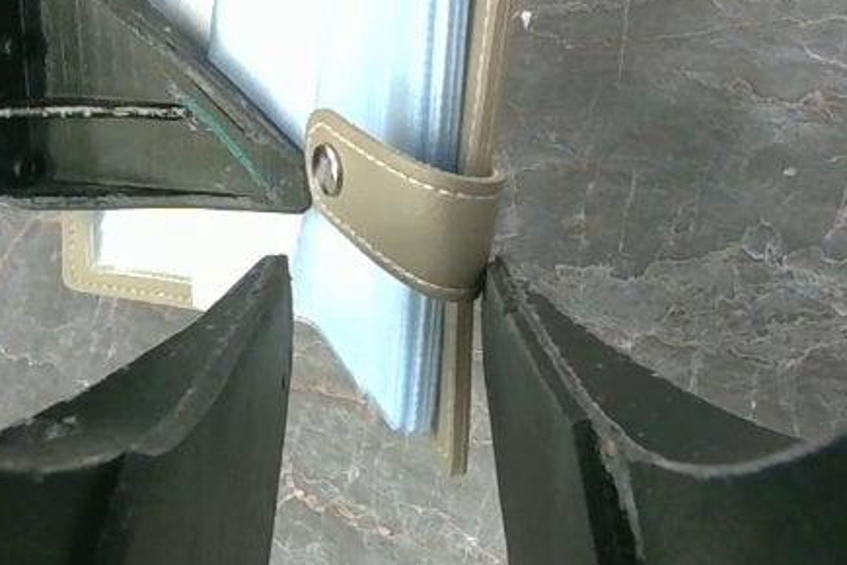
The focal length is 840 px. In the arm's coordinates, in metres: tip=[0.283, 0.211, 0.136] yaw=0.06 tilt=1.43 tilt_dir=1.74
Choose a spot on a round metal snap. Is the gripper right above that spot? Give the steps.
Round metal snap: at (328, 164)
Where the gripper would land: (385, 270)
Offset right in the picture ≈ -0.005 m
Offset up in the picture ≈ 0.017 m
Picture right, in the arm's axes = (cos(yaw), sin(yaw)) = (cos(0.06), sin(0.06)) = (0.998, 0.060)
Picture up, in the arm's axes = (-sin(yaw), cos(yaw)) = (-0.060, 0.998)
Move = offset right × picture right + offset up × picture up = -0.005 × (0.998, 0.060) + 0.017 × (-0.060, 0.998) = (-0.006, 0.017) m
New position = tip + move = (0.283, 0.211) + (-0.006, 0.017) = (0.277, 0.228) m
Distance to move = √((-0.006)² + 0.017²) = 0.018 m
Lined up (within 0.02 m)? 0.018 < 0.02, so yes
